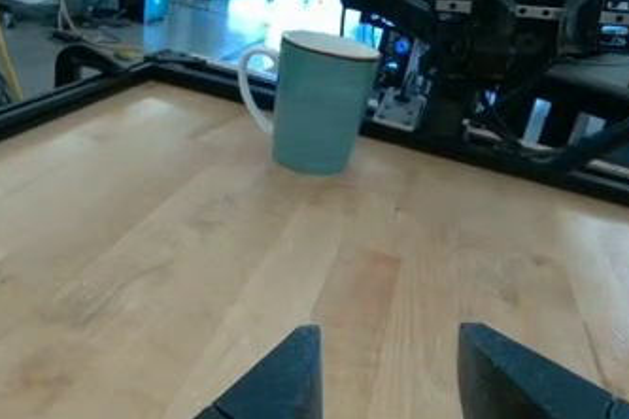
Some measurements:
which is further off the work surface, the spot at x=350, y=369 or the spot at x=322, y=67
It's the spot at x=322, y=67.

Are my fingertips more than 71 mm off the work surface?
Yep

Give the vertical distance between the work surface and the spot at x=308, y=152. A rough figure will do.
Its height is 19 mm.

